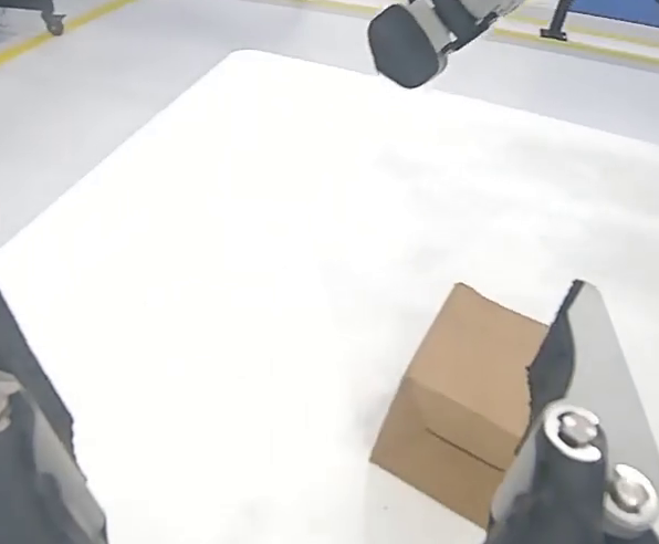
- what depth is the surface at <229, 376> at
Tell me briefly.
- Maybe 0.329 m.
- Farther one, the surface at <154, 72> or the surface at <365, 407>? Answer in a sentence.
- I'd go with the surface at <154, 72>.
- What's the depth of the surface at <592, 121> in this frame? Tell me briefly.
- Close to 2.158 m.
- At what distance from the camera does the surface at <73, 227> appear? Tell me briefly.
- Estimated at 0.410 m.
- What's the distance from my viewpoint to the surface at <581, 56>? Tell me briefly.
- Approximately 2.726 m.
